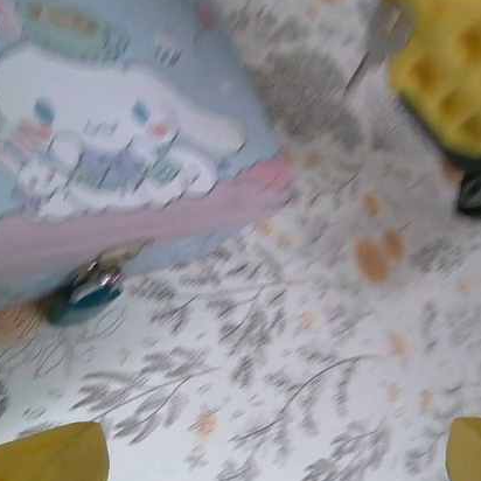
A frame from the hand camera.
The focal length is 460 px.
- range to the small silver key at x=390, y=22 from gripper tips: 11.5 centimeters.
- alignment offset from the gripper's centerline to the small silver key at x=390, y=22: Right: 3.2 centimeters, up: 8.0 centimeters.
